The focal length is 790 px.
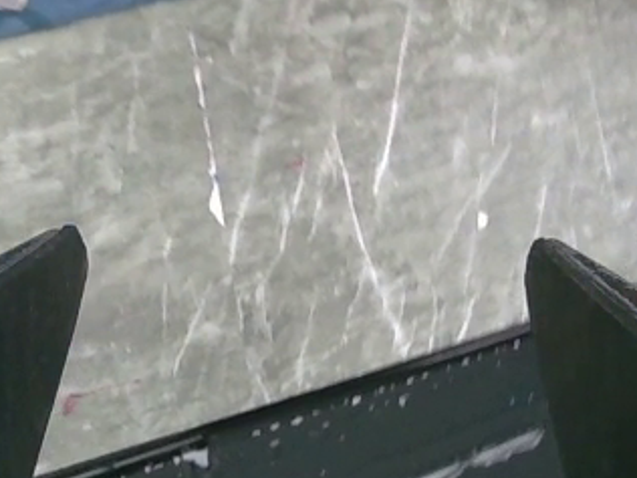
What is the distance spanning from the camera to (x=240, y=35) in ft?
1.42

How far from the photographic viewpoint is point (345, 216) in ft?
1.54

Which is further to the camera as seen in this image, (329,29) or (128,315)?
(329,29)

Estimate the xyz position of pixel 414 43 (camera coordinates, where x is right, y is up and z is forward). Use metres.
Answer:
(0.060, 0.122, 0.483)

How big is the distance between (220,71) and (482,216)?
7.72 inches

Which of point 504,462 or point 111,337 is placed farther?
point 504,462

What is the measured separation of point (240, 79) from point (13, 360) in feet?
1.09

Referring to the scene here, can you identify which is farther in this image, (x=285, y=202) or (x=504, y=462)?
(x=504, y=462)

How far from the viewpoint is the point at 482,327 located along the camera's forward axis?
0.52m

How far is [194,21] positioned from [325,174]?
11.5cm

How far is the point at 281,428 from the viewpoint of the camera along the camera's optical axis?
1.500 feet

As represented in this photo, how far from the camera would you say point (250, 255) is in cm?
44.4

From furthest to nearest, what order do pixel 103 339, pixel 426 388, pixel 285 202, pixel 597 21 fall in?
pixel 597 21
pixel 426 388
pixel 285 202
pixel 103 339

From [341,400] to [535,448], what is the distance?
0.15m

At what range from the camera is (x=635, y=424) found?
9.8cm

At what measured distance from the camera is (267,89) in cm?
44.2

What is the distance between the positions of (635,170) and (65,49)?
1.326 feet

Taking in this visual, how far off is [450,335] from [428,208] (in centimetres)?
8.2

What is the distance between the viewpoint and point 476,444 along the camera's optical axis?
515 mm

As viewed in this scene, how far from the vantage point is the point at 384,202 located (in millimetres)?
479

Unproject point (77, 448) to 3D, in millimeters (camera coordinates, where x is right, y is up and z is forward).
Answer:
(-121, -104, 410)

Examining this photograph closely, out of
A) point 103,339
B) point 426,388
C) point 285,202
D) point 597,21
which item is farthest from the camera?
point 597,21

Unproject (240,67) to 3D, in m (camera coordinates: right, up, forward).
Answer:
(-0.043, 0.096, 0.435)
